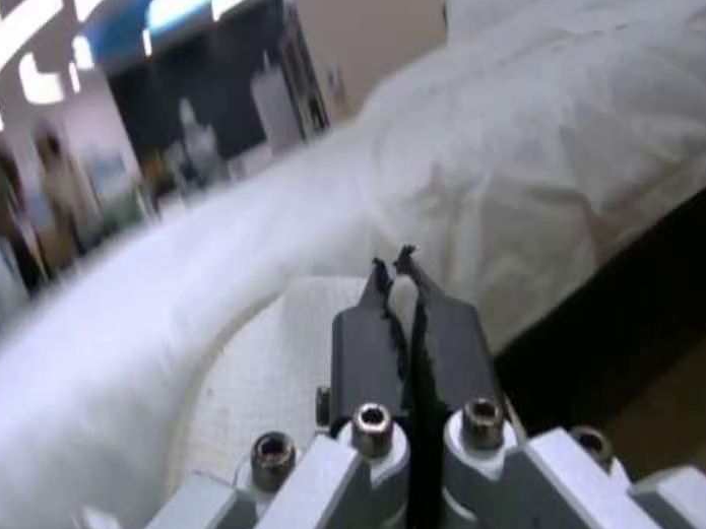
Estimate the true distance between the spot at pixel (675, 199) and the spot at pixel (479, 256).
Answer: 12.9 in
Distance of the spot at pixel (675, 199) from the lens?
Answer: 28.2 in
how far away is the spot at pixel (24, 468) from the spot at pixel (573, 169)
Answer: 26.6 in
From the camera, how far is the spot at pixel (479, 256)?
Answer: 24.4 in
